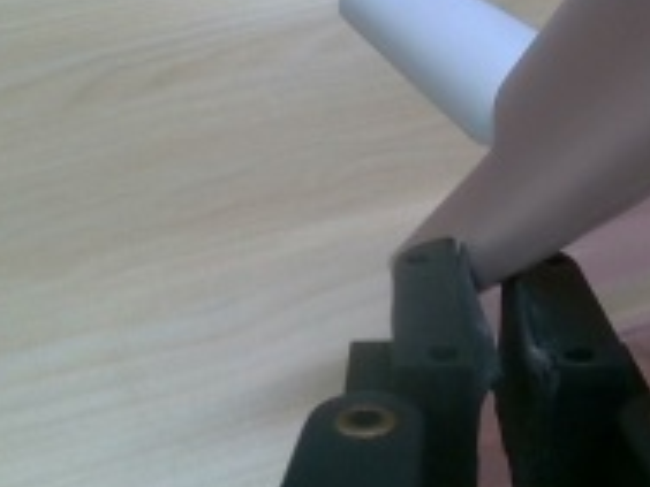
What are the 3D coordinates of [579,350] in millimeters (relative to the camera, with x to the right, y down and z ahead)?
(28, 12, 81)

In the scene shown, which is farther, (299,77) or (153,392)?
(299,77)

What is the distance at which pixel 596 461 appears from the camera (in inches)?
3.07

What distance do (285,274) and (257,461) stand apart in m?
0.08

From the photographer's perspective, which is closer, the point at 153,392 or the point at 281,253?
the point at 153,392

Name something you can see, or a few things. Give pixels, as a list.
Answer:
- white carry handle [437, 12]

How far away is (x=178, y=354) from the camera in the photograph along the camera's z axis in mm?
300

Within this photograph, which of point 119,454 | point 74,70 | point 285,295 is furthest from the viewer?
point 74,70

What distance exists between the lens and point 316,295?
0.32 meters

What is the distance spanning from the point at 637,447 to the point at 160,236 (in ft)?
0.89

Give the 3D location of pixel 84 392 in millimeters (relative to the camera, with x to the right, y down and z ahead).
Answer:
(-89, 56, 292)

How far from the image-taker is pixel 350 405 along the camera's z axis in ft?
0.25

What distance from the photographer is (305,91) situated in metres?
0.36

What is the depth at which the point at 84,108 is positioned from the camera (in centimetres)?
34.3

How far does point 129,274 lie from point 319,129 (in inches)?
4.18

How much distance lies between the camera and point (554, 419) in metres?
0.08

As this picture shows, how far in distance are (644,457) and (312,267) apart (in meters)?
0.26

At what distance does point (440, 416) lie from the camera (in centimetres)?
8.1
